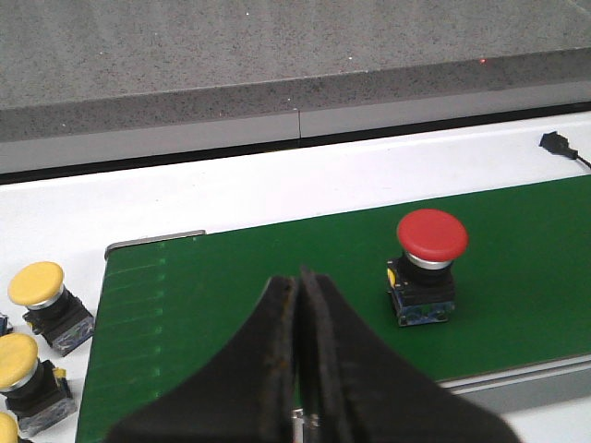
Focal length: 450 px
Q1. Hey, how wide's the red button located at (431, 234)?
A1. 0.040 metres.

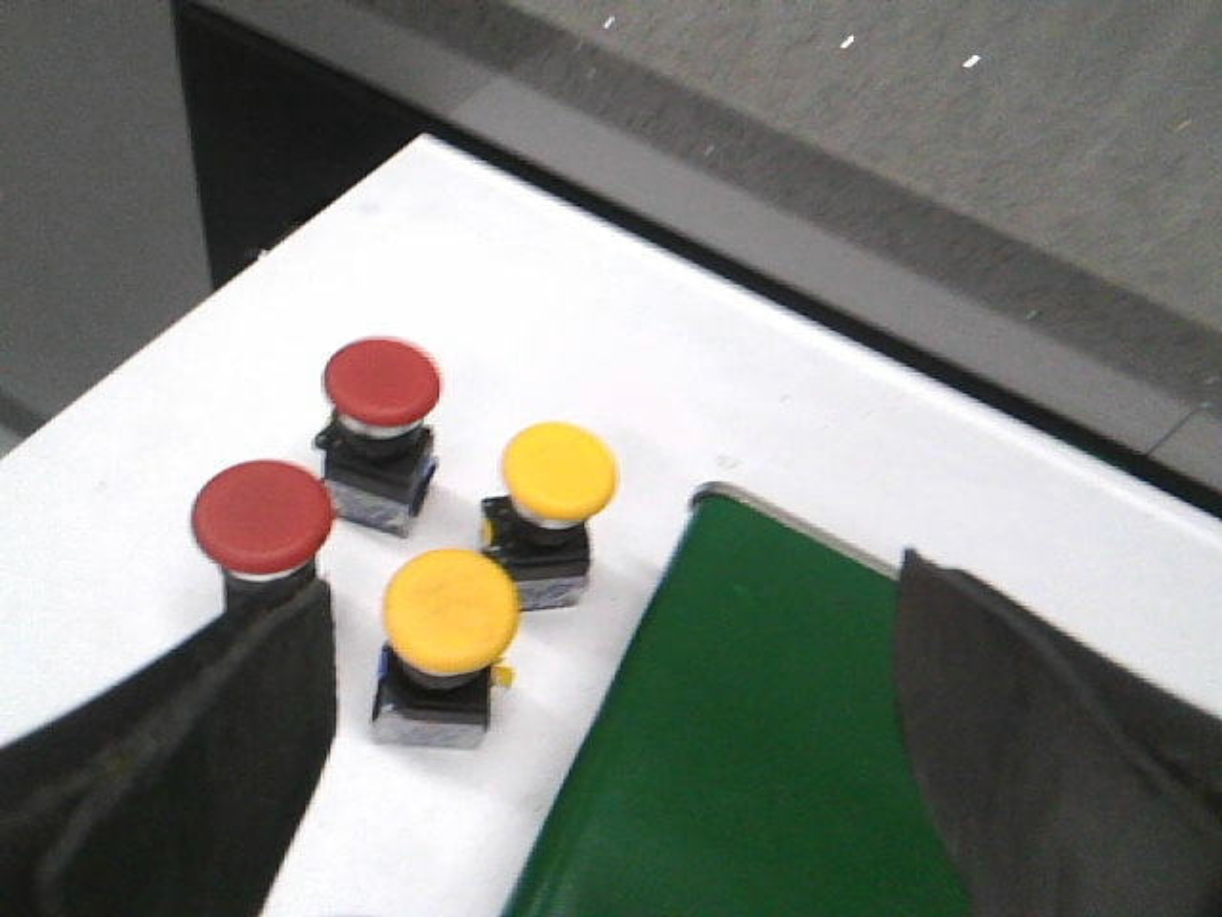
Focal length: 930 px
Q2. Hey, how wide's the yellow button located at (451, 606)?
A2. 0.037 metres.

